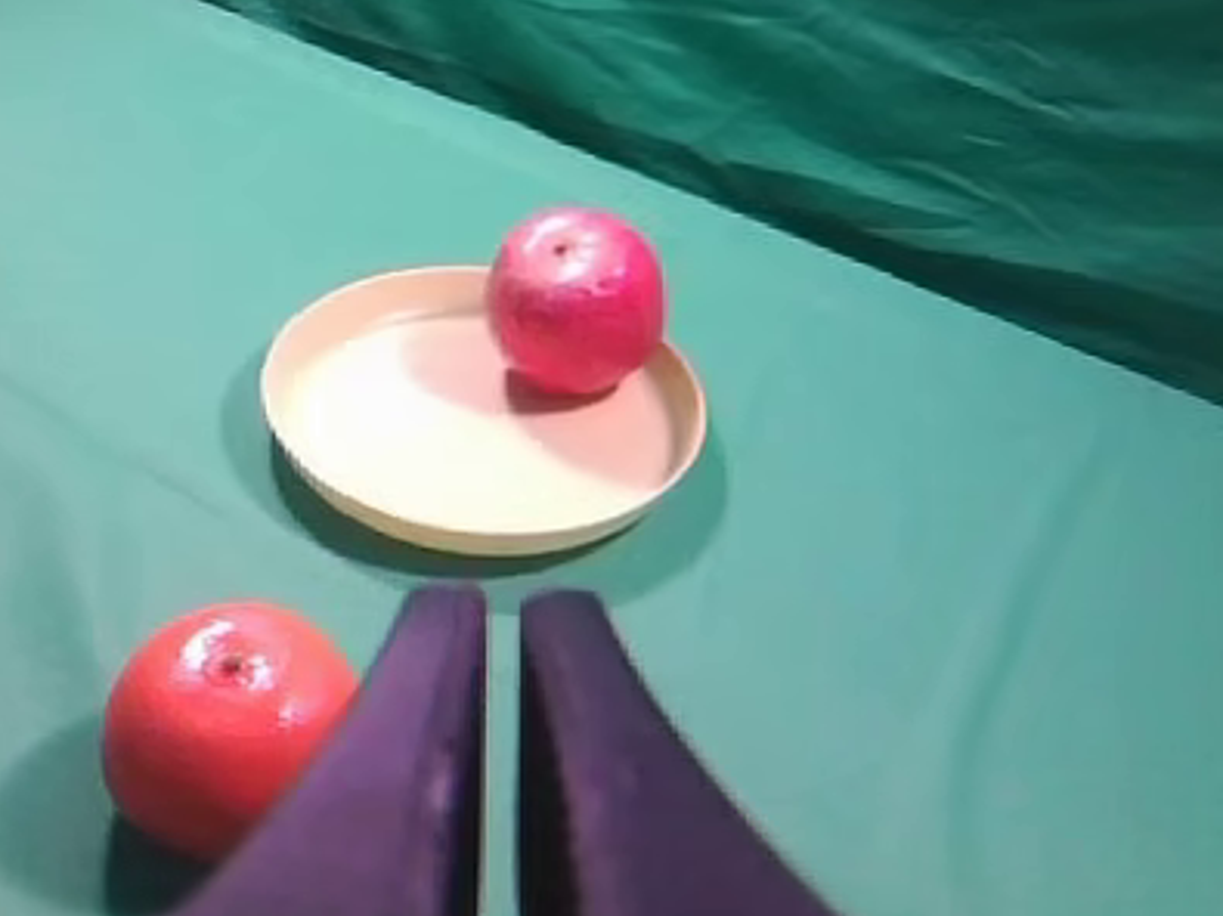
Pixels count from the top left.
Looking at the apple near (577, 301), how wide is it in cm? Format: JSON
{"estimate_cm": 7.9}
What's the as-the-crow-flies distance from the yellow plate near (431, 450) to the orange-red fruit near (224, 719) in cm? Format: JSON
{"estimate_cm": 23.0}
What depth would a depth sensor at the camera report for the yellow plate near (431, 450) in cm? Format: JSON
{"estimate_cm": 64.7}
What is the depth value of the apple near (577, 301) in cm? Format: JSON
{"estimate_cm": 64.3}
